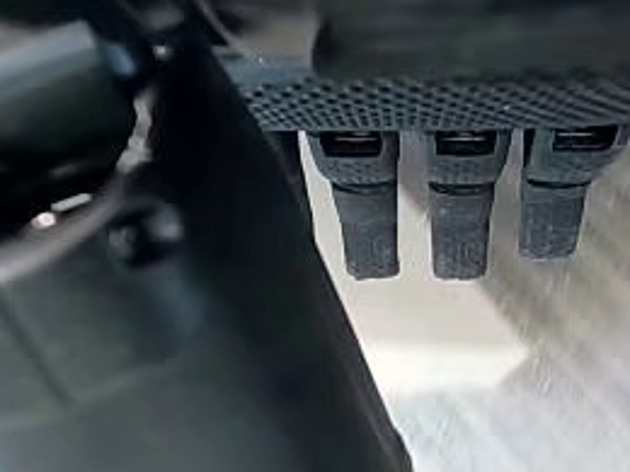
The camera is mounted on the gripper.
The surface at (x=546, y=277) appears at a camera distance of 66 cm.
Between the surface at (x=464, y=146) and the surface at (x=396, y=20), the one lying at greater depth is the surface at (x=464, y=146).
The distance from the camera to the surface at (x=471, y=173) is 14 cm.
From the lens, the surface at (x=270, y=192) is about 6 cm away.
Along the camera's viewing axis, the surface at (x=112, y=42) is 5 cm out.
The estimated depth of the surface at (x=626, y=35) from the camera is 5 cm.
